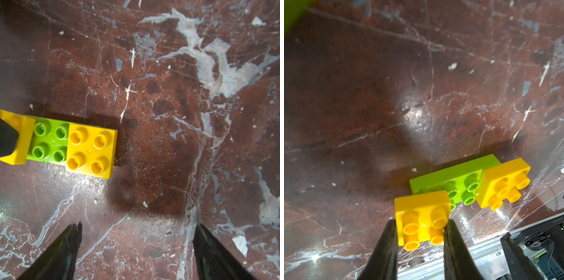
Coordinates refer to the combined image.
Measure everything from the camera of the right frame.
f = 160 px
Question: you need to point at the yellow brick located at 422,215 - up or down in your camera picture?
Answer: up

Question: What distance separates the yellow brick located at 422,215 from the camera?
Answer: 86mm

